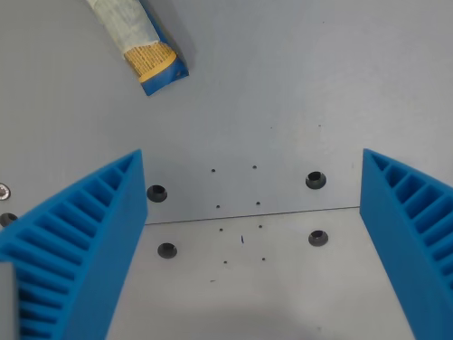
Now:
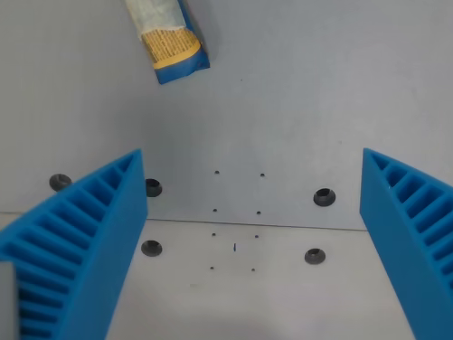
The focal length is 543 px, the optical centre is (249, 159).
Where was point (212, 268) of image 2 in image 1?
[225, 262]
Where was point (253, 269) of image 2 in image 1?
[263, 259]
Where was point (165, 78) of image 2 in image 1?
[151, 89]
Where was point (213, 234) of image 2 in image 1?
[220, 230]
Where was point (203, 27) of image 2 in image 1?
[178, 40]
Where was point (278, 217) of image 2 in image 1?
[276, 205]
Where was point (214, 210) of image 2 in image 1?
[217, 206]
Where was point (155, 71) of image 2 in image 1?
[141, 85]
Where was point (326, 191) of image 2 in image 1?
[317, 174]
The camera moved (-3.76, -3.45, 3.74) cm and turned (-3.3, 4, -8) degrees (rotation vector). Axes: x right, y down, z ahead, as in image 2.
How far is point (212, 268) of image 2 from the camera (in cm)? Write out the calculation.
Match in image 1: (225, 262)
Lens distortion: small
Corrected for the turn = (225, 262) rotated by (3.3, -4, 8) degrees = (175, 224)
Shift in y = 224 - 268 = -44 px
Pixels from centre = 224 - 159 = 65 px
Depth = (focal length * move down - pixels from centre * move ahead) / shift = (543 * (-3.45) - 65 * 3.74) / (-44) = (-1873.35 - 243.1) / (-44) = -2116.45 / (-44) = 48.1 cm
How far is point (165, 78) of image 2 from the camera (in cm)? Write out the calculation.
Match in image 1: (151, 89)
Lens distortion: small
Corrected for the turn = (151, 89) rotated by (3.3, -4, 8) degrees = (123, 40)
Shift in x = 123 - 165 = -42 px
Pixels from centre = 123 - 249 = -126 px
Depth = (focal length * move right - pixels from centre * move ahead) / shift = (543 * (-3.76) - (-126) * 3.74) / (-42) = (-2041.68 - (-471.24)) / (-42) = -1570.44 / (-42) = 37.4 cm
